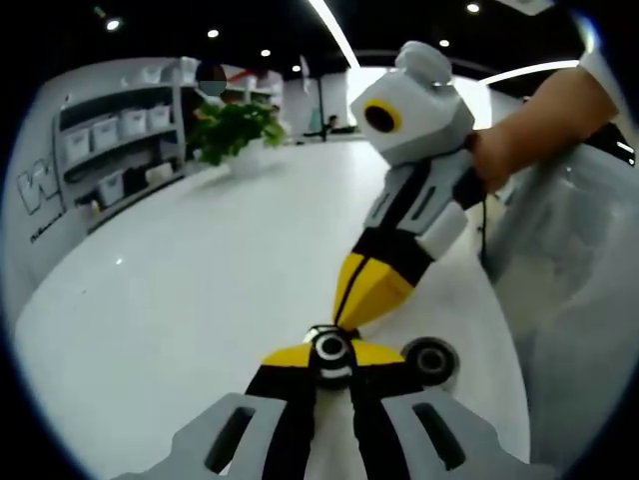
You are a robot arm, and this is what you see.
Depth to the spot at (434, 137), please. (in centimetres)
~10.5 cm
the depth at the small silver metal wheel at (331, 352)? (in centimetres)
~12.2 cm
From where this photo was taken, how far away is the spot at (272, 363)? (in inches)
~3.2 in
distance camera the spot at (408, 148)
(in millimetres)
~129 mm
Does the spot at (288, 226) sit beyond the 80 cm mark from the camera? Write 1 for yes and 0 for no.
0
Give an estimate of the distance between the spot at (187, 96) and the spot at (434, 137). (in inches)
~114.7 in
